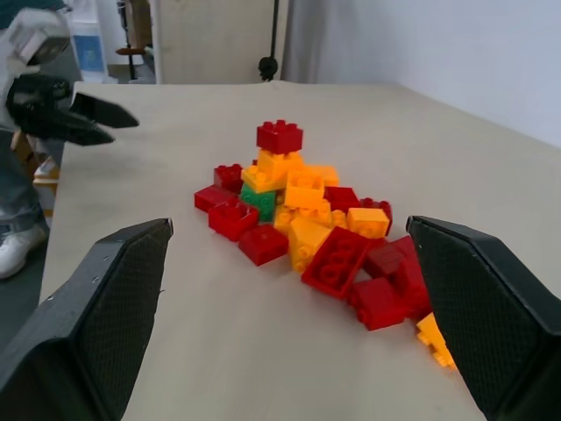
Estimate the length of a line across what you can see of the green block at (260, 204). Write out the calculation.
Actual size ≈ 3.1 cm
Edges: (241, 199), (274, 208)
Size in the image = √((274 − 241)² + (208 − 199)²) = 34 px
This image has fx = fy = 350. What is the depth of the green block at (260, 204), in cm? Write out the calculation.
Depth = focal length × actual size ÷ size in the image = 350 × 3.1 ÷ 34 = 31.9 cm
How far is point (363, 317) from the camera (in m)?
0.23
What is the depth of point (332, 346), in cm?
21.8
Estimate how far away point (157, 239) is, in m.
0.09
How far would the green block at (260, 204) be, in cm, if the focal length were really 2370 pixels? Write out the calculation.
Depth = focal length × actual size ÷ size in the image = 2370 × 3.1 ÷ 34 = 216.1 cm
